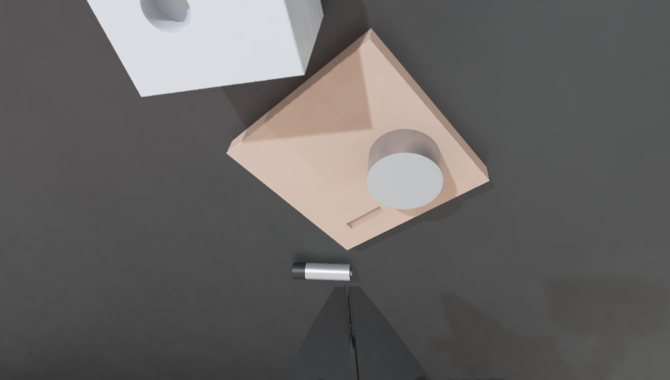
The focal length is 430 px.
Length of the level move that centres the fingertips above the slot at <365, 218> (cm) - 6.1 cm
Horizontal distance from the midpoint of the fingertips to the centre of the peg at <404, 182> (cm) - 2.7 cm
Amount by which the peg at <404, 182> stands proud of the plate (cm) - 2.3 cm
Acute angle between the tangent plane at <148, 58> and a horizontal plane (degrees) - 0°
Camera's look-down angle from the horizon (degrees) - 47°
